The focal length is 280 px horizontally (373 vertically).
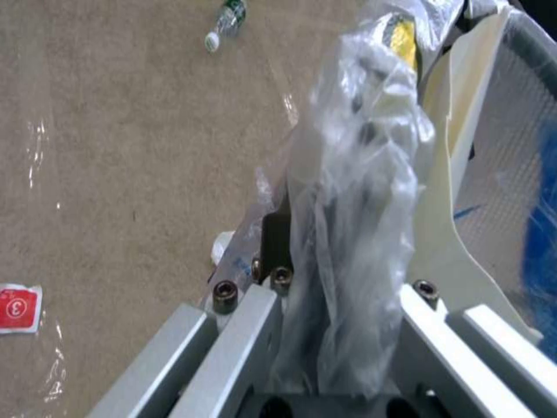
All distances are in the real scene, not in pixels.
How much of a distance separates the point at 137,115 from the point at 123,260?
0.757 ft

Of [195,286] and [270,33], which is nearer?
[195,286]

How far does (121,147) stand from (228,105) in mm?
253

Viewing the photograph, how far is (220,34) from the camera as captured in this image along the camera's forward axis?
743mm

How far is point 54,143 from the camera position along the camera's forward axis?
1.572 ft

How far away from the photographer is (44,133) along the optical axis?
1.569 ft

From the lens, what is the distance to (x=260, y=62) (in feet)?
2.591

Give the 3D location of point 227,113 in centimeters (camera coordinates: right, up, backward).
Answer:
(-12.2, 16.6, -67.1)

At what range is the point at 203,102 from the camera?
25.73 inches

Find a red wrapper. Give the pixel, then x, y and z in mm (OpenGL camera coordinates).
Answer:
[17, 307], at (-357, -103, -382)

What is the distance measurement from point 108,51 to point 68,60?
0.077 meters

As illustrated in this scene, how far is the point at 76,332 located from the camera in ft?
1.318

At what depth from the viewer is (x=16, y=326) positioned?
376 millimetres

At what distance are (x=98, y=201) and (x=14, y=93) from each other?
0.201 metres

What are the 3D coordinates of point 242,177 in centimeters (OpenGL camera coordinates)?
(-8.0, 4.8, -62.5)

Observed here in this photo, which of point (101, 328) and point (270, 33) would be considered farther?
point (270, 33)

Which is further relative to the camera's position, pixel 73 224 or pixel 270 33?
pixel 270 33

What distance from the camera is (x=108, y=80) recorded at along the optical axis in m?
0.567
